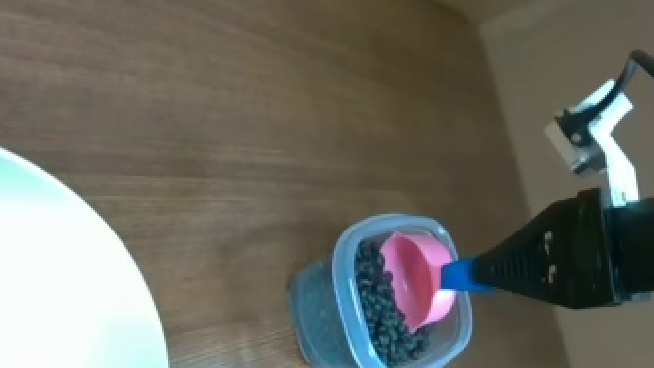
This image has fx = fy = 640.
From the viewpoint of this photo, the spot at (97,333) is 273 mm away.
From the viewpoint of this photo, the spot at (74,78) is 400 mm away.
From the viewpoint of this photo, the spot at (587,321) is 817 mm away.
From the viewpoint of this photo, the spot at (93,62) is 414 mm away.
From the viewpoint of this photo, the spot at (362,123) is 620 mm away.
From the viewpoint of this photo, the spot at (510,12) is 884 mm away.
